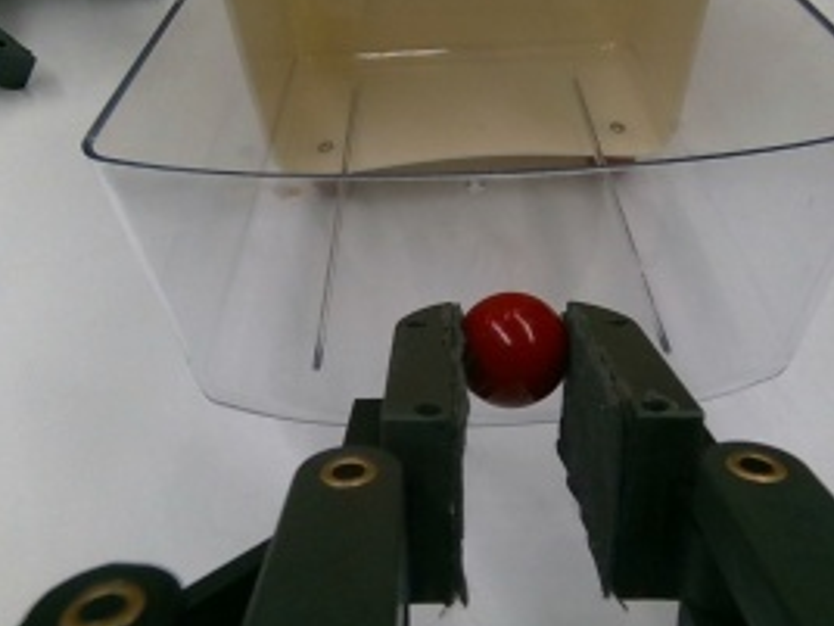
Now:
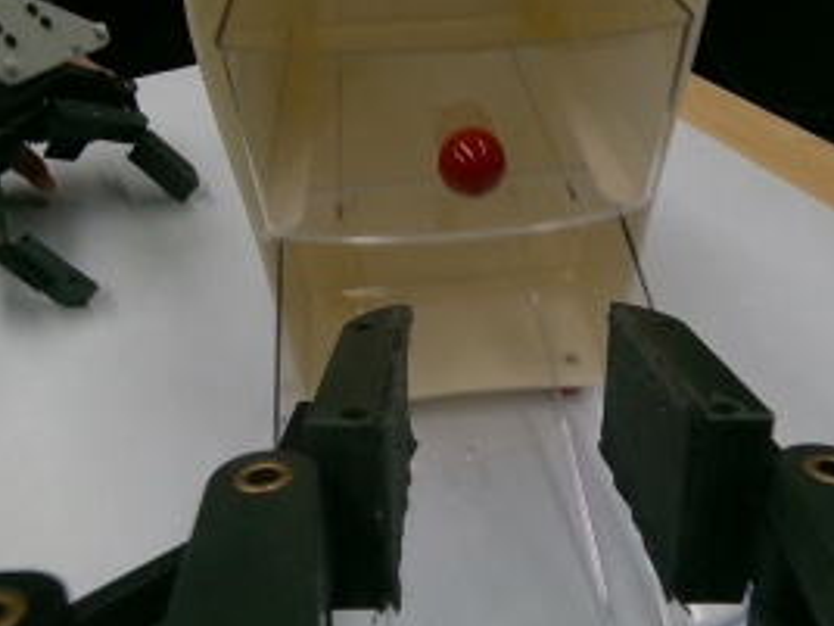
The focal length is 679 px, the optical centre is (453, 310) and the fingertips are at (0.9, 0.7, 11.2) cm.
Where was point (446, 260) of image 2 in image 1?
[463, 25]
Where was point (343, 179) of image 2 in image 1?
out of view
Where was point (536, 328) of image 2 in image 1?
[573, 97]
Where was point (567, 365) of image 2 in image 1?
[613, 133]
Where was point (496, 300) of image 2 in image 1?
[524, 68]
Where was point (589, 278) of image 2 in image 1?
[640, 52]
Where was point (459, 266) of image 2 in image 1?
[478, 34]
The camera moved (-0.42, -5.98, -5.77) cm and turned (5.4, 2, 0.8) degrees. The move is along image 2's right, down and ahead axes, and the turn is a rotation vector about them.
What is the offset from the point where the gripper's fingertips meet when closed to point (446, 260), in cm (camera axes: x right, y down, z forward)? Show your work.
Match in image 1: (463, 25)
Lens distortion: small
With the camera's turn undone = (463, 25) rotated by (-5.4, -2, -0.8) degrees = (436, 98)
Shift in y = 98 - 260 = -162 px
Pixels from centre = 98 - 310 = -212 px
Depth = (focal length × move down - pixels from centre × move ahead) / shift = (679 × (-5.98) - (-212) × (-5.77)) / (-162) = (-4060.42 - 1223.24) / (-162) = -5283.66 / (-162) = 32.6 cm
Right of the camera = (x - centre x) × depth / focal length = (446 - 453) × 32.6 / 679 = -0.3 cm
Down from the camera = (y - centre y) × depth / focal length = (260 - 310) × 32.6 / 679 = -2.4 cm
From the fingertips = (right, down, depth) - fingertips = (-0.3, -2.4, 32.6) - (0.9, 0.7, 11.2) = (-1.2, -3.1, 21.4) cm
If I closed now, would that point be between the fingertips? no
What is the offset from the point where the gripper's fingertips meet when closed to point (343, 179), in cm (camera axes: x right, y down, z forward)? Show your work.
Match in image 1: out of view, so can't triangulate
Estimated depth ≈ 19.9 cm
Right of the camera = (x - centre x) × depth / focal length = (343 - 453) × 19.9 / 679 = -3.2 cm
Down from the camera = (y - centre y) × depth / focal length = (179 - 310) × 19.9 / 679 = -3.8 cm
From the fingertips = (right, down, depth) - fingertips = (-3.2, -3.8, 19.9) - (0.9, 0.7, 11.2) = (-4.1, -4.5, 8.7) cm
If I closed now, would that point be between the fingertips? no
